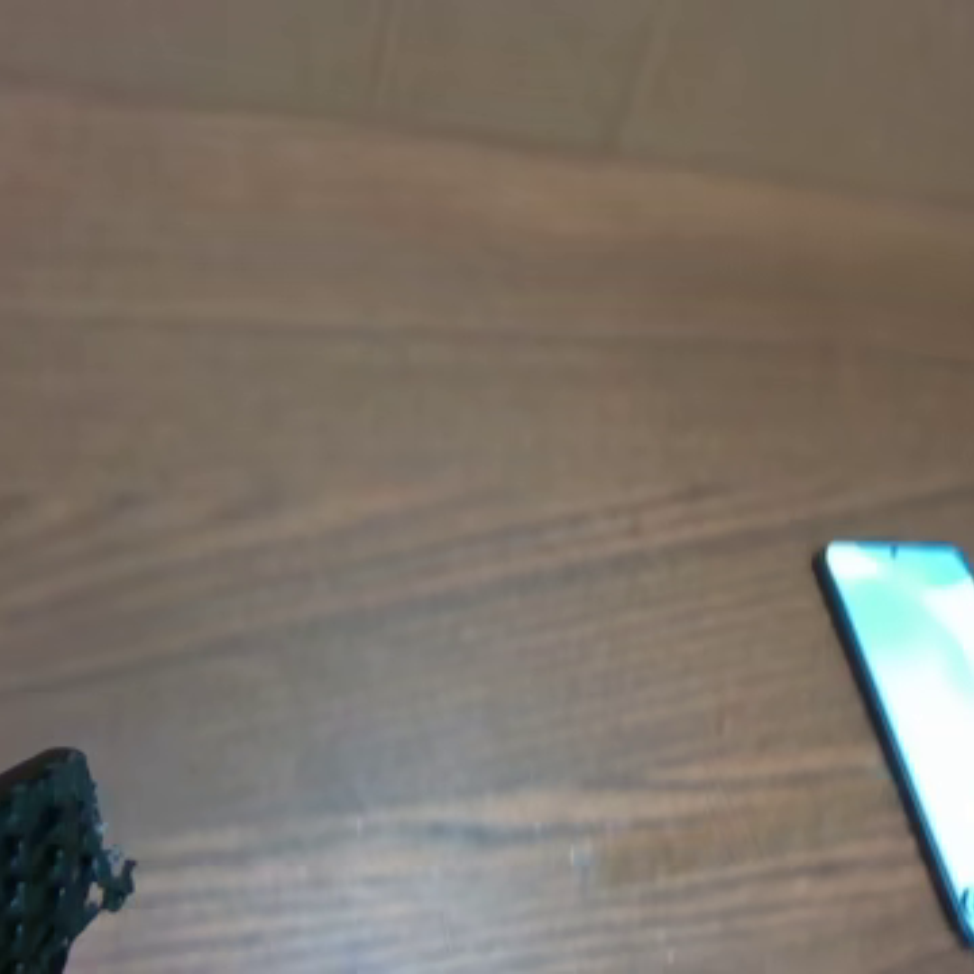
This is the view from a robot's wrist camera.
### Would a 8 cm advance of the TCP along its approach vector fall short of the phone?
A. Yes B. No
A

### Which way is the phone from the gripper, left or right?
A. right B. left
A

